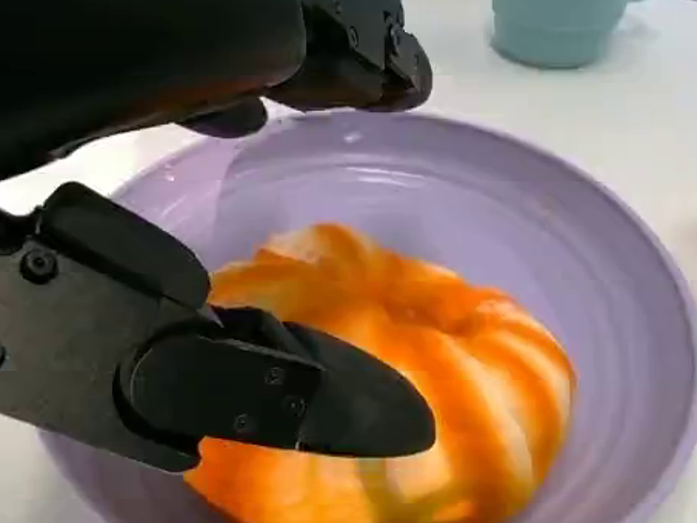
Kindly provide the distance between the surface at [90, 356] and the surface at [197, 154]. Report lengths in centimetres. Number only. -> 17.5
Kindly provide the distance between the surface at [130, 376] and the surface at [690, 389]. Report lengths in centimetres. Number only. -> 14.7
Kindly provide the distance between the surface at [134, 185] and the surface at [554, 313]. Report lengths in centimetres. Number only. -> 16.4
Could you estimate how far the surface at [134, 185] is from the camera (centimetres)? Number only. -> 23.4
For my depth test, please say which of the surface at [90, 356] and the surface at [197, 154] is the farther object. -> surface at [197, 154]
